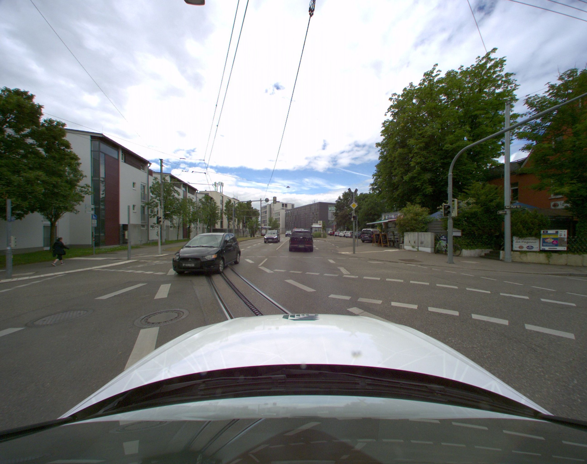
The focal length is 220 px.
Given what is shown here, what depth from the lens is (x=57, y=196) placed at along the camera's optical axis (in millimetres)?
13305

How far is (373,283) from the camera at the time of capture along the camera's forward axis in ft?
21.3

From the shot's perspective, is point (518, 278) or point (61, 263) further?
point (61, 263)

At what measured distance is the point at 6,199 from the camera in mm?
10336

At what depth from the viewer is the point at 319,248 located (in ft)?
68.1

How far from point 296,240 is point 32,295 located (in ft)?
40.8

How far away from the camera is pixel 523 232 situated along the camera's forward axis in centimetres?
1164

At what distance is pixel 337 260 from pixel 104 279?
10.1 meters

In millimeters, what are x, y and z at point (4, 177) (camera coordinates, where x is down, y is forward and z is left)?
(-2564, 10692, 14256)

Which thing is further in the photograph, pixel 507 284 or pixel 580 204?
pixel 580 204

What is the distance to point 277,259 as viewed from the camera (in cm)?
1219

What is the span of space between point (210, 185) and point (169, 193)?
18.2 ft

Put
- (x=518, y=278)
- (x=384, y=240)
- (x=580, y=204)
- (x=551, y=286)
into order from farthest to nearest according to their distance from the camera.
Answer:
1. (x=384, y=240)
2. (x=580, y=204)
3. (x=518, y=278)
4. (x=551, y=286)

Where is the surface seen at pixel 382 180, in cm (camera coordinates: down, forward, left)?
(-559, 2488, -963)

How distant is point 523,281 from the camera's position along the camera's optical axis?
7.34 meters

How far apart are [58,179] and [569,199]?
28.4 meters

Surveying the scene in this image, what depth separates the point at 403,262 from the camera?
39.2ft

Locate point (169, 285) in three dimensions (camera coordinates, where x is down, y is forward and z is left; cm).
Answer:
(157, 639, 373)

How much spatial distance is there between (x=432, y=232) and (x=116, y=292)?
17.5 metres

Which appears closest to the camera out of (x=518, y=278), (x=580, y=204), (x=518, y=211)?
(x=518, y=278)

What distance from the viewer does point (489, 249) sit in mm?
13743

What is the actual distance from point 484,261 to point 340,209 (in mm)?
52791

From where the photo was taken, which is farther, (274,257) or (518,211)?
(518,211)
